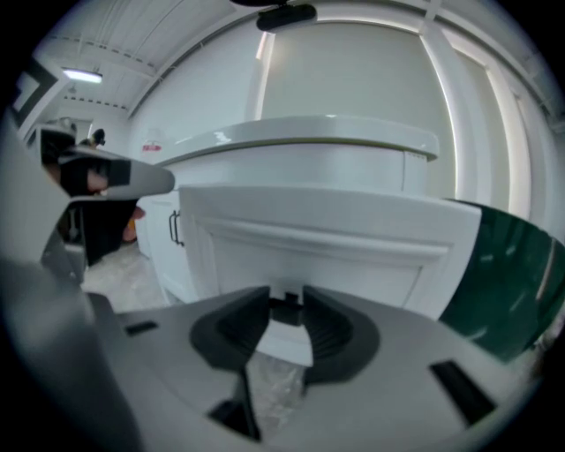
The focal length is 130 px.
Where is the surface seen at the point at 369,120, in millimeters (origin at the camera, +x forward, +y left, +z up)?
(171, -144, 176)

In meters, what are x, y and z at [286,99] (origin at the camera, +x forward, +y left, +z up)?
(0.779, -0.007, 0.924)

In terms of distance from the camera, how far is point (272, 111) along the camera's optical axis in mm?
832

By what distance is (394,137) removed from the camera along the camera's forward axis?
0.542 ft

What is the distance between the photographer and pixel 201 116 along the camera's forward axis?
0.828 m

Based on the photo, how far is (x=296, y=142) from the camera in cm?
22.4

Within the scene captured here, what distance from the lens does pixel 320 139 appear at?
20.6 centimetres

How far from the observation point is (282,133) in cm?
21.7

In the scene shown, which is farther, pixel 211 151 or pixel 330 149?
pixel 211 151

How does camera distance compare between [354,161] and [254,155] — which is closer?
[354,161]

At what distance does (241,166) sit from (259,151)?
0.171 ft

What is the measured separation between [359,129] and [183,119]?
1597mm

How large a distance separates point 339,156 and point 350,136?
0.040 metres

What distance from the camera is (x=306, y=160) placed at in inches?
8.94

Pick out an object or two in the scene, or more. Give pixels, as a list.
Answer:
- dark green panel (503, 283)
- drawer (353, 252)

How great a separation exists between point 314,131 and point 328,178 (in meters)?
0.087

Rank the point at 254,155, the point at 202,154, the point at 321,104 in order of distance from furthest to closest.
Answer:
the point at 321,104, the point at 202,154, the point at 254,155

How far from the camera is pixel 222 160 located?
0.283 meters
